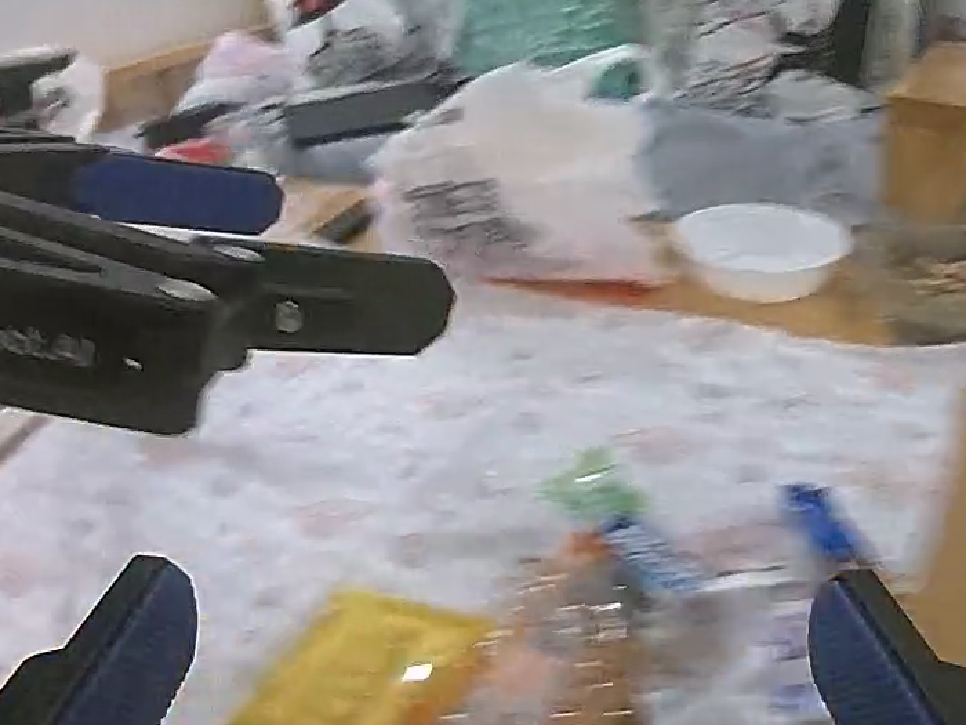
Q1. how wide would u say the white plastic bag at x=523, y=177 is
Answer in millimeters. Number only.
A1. 208

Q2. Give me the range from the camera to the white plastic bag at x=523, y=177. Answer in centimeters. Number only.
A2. 62.0

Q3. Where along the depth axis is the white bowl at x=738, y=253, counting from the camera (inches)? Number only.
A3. 26.8

